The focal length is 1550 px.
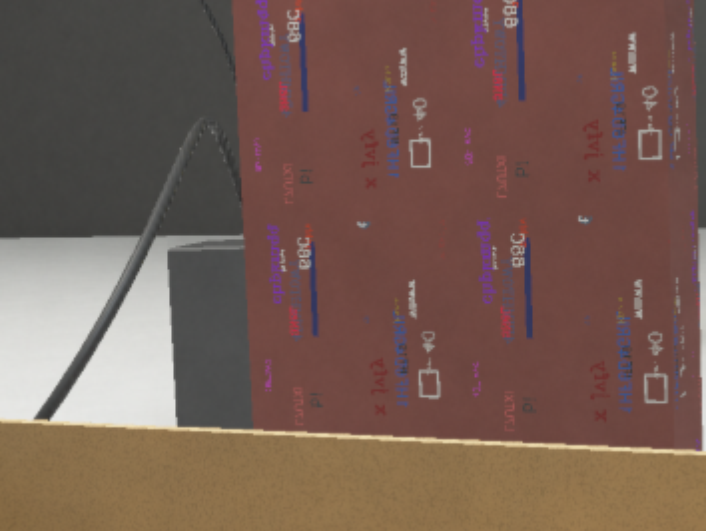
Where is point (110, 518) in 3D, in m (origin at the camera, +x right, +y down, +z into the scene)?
(-0.083, 0.086, 0.534)

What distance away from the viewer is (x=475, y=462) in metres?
0.470

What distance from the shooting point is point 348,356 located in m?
0.651

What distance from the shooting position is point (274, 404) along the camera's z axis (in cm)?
66.7

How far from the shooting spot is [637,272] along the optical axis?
599 millimetres

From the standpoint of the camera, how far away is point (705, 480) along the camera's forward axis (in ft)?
1.436

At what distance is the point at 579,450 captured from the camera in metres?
0.454

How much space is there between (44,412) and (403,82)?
0.844 ft

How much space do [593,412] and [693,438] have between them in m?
0.051

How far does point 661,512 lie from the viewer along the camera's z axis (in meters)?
0.444

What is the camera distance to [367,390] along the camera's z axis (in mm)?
649

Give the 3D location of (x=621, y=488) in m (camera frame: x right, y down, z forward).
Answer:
(0.078, 0.065, 0.449)

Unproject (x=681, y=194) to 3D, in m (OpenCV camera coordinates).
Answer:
(0.130, -0.028, 0.612)

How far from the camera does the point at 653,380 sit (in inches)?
23.60
